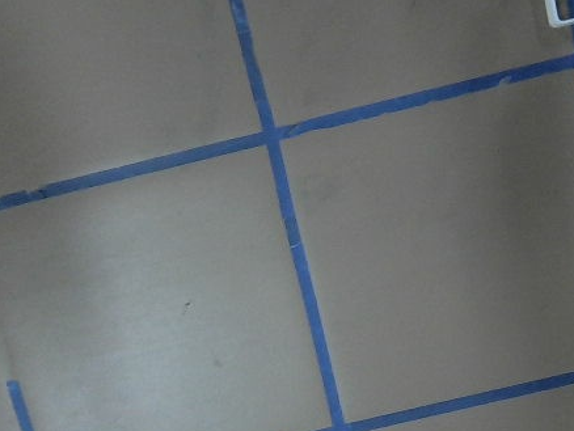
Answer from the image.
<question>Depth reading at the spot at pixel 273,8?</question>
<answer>455 millimetres</answer>
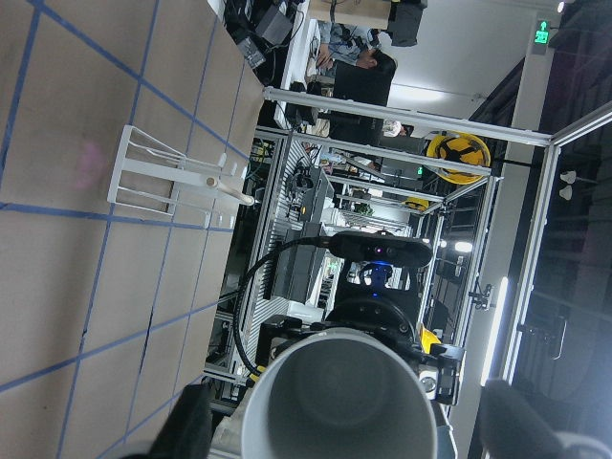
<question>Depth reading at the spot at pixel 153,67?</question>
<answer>772 millimetres</answer>
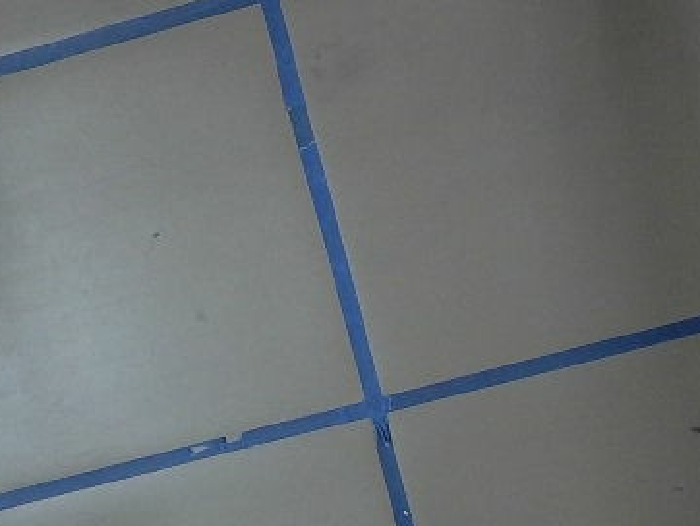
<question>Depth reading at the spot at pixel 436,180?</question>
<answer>494 millimetres</answer>
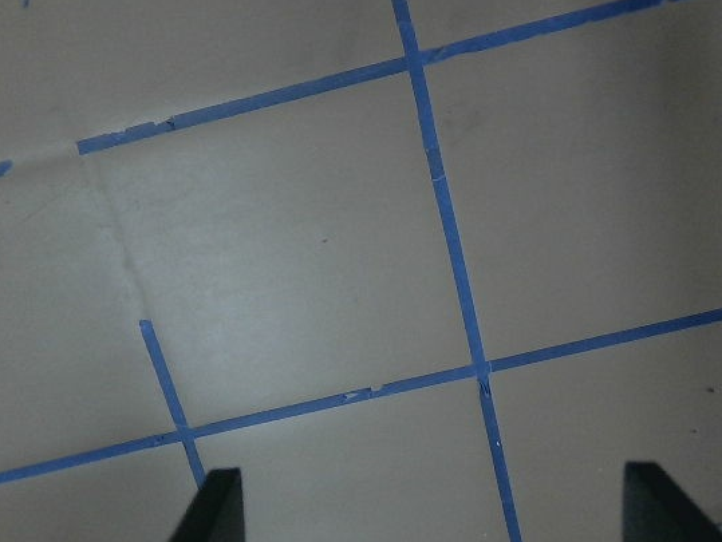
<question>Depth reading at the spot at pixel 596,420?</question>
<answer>504 millimetres</answer>
